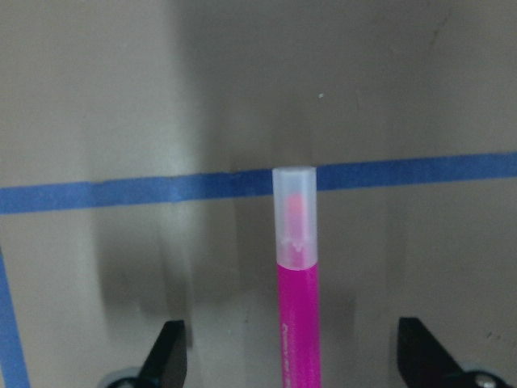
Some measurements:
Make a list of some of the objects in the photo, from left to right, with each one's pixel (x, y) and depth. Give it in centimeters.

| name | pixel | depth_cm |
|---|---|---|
| blue tape | [12, 362] | 15.2 |
| blue tape | [153, 190] | 14.1 |
| pink marker | [294, 188] | 13.6 |

